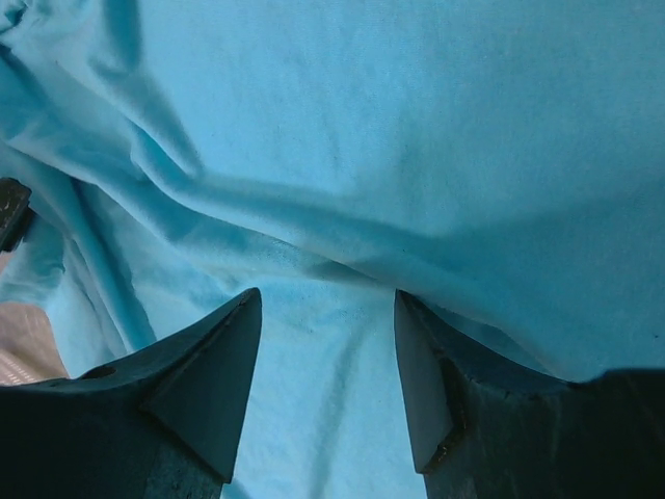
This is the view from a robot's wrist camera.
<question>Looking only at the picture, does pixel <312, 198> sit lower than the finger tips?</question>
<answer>no</answer>
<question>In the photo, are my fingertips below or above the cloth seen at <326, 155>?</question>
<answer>below</answer>
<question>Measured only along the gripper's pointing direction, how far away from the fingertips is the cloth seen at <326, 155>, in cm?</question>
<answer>3.5 cm</answer>
